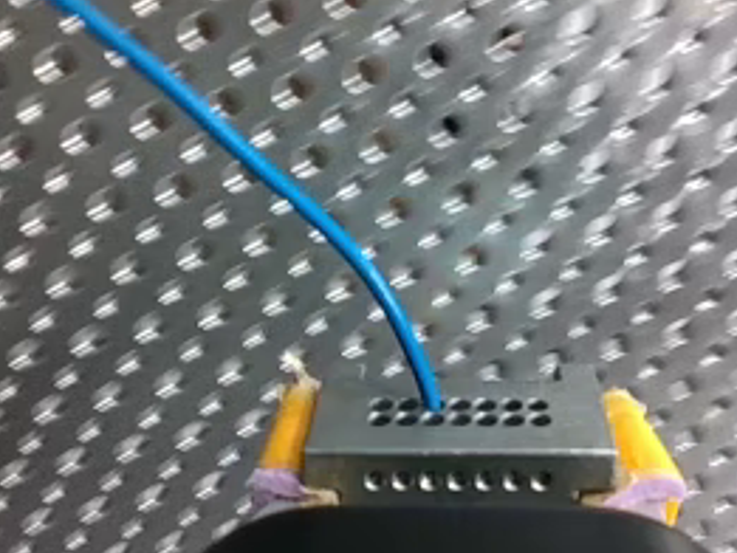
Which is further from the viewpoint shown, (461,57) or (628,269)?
(628,269)

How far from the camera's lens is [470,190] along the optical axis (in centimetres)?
25.0

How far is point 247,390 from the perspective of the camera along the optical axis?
0.277 metres

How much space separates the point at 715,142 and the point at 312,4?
12.0 cm

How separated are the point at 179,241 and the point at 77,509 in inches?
4.19

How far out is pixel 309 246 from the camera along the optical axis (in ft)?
0.843

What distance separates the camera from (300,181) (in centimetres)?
24.9

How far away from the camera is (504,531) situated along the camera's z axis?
0.279 feet

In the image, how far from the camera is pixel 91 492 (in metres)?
0.294

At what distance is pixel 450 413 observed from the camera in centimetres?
12.3

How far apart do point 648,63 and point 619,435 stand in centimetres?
14.4

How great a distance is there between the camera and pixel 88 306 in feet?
0.879

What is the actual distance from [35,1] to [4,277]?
8.2 centimetres

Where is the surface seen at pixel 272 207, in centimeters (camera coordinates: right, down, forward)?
(-2.8, -2.0, 25.3)

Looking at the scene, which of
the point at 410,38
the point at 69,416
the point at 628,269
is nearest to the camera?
the point at 410,38

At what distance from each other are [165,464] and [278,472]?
0.182 meters

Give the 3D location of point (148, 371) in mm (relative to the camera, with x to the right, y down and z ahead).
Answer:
(-69, 30, 276)

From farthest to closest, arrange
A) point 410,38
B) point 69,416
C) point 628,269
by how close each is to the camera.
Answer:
point 69,416
point 628,269
point 410,38

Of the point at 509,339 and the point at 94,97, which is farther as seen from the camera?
the point at 509,339

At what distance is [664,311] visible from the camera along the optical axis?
260 mm

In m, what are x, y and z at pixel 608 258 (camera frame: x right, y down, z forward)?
(0.073, -0.006, 0.254)

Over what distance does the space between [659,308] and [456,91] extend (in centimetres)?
9.4

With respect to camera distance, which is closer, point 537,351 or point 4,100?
point 4,100
